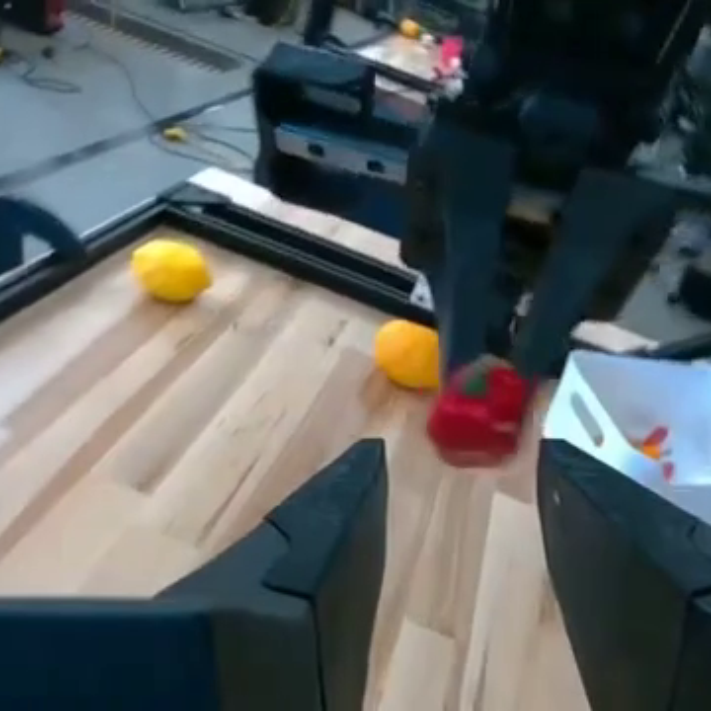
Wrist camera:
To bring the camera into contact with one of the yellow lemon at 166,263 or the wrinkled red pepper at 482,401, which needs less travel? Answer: the wrinkled red pepper
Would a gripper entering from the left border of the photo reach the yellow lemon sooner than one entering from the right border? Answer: yes
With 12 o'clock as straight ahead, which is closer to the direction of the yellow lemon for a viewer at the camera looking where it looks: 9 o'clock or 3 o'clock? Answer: 9 o'clock
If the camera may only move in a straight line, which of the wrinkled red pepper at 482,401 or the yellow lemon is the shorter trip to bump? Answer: the wrinkled red pepper
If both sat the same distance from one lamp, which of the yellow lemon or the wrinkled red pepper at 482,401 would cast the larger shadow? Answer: the yellow lemon
